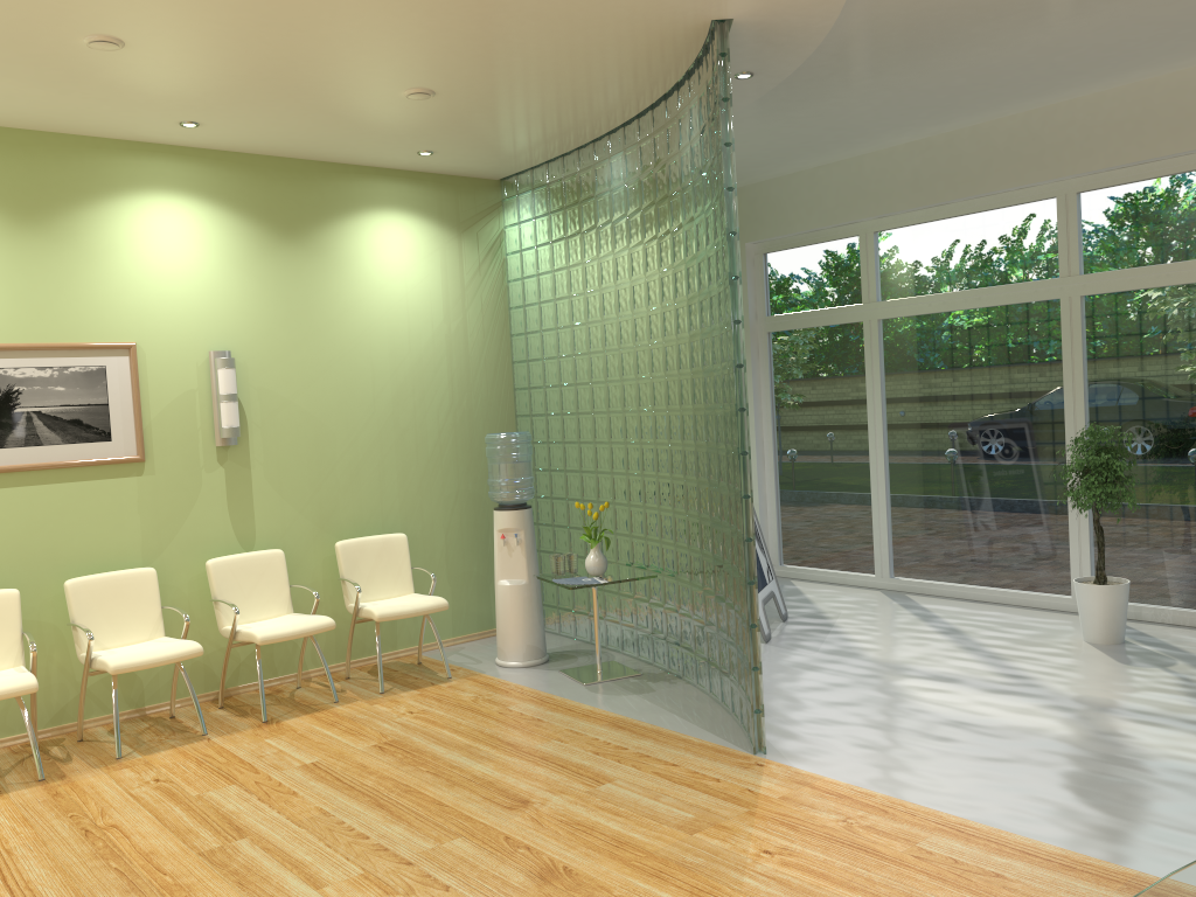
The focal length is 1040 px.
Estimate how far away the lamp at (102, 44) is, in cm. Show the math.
Opposite edges: (85, 42), (124, 44)
Actual size ~ 17.2 cm
Size in the image = sqrt((124 - 85)**2 + (44 - 42)**2) = 39 px
Depth = focal length * actual size / size in the image = 1040 * 17.2 / 39 = 458.7 cm
